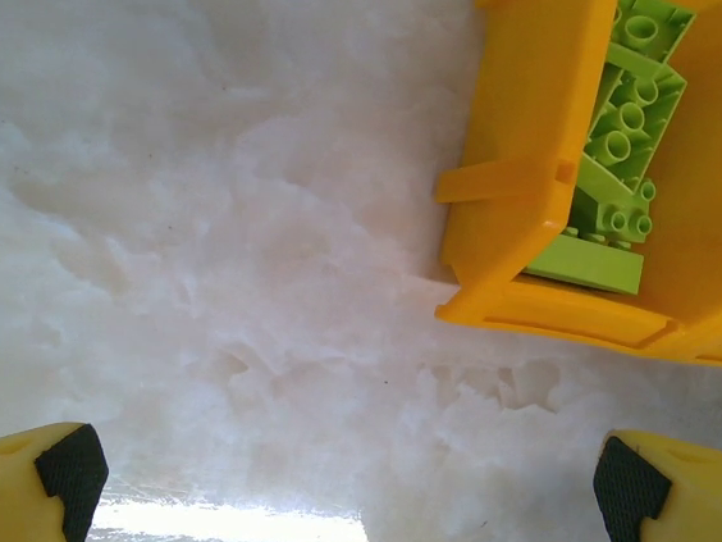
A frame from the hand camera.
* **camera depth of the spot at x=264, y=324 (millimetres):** 205
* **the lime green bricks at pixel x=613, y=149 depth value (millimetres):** 221
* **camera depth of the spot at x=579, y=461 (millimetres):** 272
